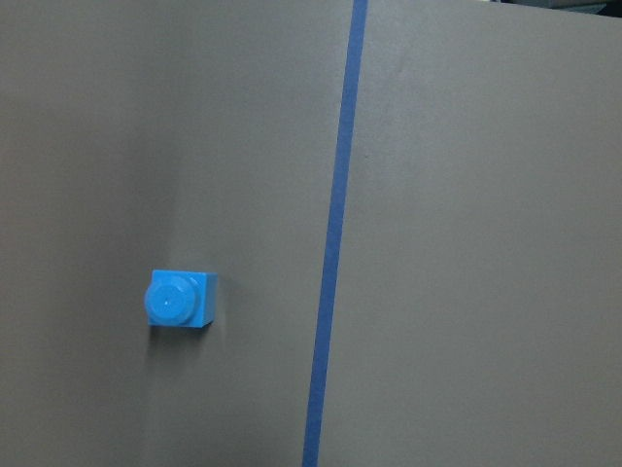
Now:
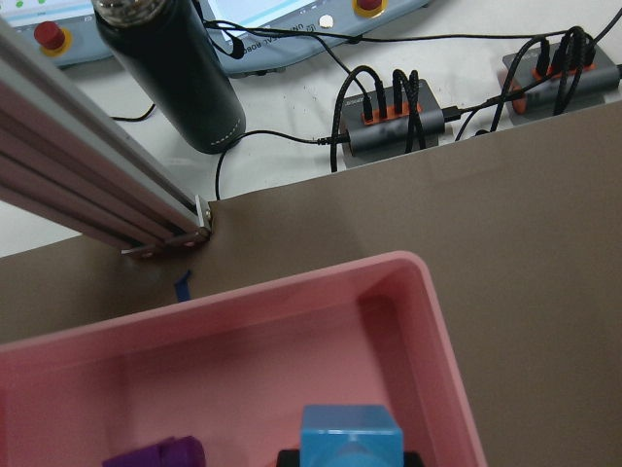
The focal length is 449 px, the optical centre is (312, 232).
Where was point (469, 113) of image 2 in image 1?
out of view
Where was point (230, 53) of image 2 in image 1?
out of view
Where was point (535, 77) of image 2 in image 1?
out of view
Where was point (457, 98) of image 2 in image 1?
out of view
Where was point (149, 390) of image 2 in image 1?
out of view
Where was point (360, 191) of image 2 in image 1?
out of view
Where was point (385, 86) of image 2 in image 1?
out of view
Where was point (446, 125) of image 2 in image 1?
out of view
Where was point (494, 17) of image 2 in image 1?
out of view
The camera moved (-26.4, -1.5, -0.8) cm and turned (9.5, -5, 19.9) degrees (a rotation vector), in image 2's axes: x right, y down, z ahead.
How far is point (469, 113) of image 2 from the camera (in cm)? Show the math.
Match in image 1: out of view, so can't triangulate
Depth ≈ 46.3 cm
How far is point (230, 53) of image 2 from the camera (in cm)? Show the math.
Match in image 1: out of view, so can't triangulate
Depth ≈ 44.3 cm
